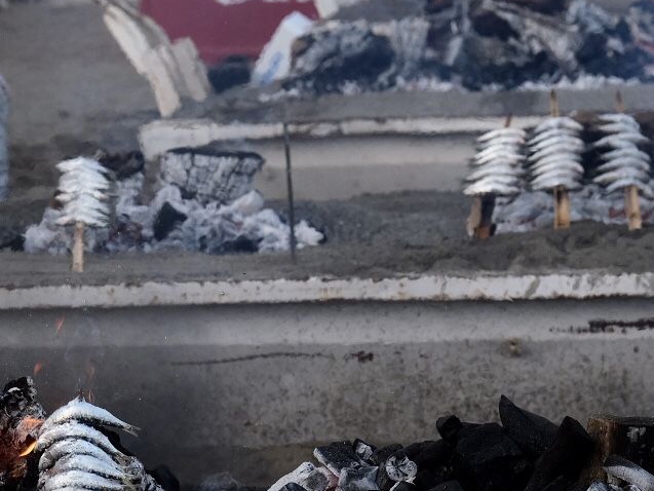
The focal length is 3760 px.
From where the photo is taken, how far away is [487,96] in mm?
16837

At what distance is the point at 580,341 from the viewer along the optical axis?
411 inches

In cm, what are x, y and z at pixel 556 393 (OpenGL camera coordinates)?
(64, -41, -1048)

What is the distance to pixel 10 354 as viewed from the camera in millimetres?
10618

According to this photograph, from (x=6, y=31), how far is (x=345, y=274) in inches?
881

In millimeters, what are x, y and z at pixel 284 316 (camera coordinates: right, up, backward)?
(-117, -198, -10478)

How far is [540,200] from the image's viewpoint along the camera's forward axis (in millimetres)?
13974

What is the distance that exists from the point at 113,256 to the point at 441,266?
146cm

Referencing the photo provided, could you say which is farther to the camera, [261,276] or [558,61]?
[558,61]

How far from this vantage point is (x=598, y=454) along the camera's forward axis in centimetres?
799

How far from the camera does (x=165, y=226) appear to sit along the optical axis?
43.0ft

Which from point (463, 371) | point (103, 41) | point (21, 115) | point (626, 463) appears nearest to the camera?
point (626, 463)

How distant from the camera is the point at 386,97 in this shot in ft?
56.2

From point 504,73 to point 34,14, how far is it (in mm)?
17077

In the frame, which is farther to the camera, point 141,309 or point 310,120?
point 310,120

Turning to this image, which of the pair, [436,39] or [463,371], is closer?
[463,371]

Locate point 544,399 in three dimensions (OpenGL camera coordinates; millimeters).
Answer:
(602, -425, -10469)

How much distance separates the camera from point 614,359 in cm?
1047

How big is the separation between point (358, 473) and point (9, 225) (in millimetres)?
5355

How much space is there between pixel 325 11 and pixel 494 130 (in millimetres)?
8835

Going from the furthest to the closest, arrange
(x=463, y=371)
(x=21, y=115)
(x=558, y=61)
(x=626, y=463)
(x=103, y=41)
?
(x=103, y=41)
(x=21, y=115)
(x=558, y=61)
(x=463, y=371)
(x=626, y=463)

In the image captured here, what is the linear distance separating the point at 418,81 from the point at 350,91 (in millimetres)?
501

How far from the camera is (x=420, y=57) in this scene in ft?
62.8
